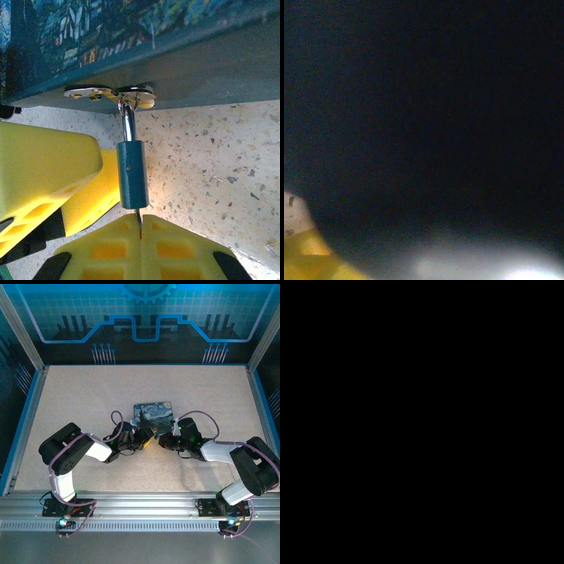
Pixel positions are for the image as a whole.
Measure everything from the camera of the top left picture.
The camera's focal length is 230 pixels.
> Which is at less depth: the spot at [175, 212] or the spot at [48, 37]?
a. the spot at [175, 212]
b. the spot at [48, 37]
b. the spot at [48, 37]
> checking depth order, the spot at [1, 222] or the spot at [35, 109] nearer the camera?
a. the spot at [35, 109]
b. the spot at [1, 222]
b. the spot at [1, 222]
> Looking at this photo, what's the depth of the spot at [22, 235]?
a. 13.5 centimeters
b. 8.7 centimeters
b. 8.7 centimeters
> Is the key near [138, 219] more than 3.7 centimeters from where the picture was taken?
a. No
b. Yes
b. Yes
> What's the straight distance from the spot at [35, 109] over to the key near [138, 219]?
a. 25.8 centimeters
b. 44.9 centimeters
a. 25.8 centimeters
> What's the distance to the spot at [187, 126] from the camera position?
a. 7.8 centimeters
b. 4.9 centimeters
c. 20.4 centimeters
d. 12.6 centimeters
d. 12.6 centimeters
> Could you estimate how far the spot at [230, 93] is from the camera?
a. 2.6 centimeters
b. 8.6 centimeters
c. 4.7 centimeters
d. 1.4 centimeters
b. 8.6 centimeters
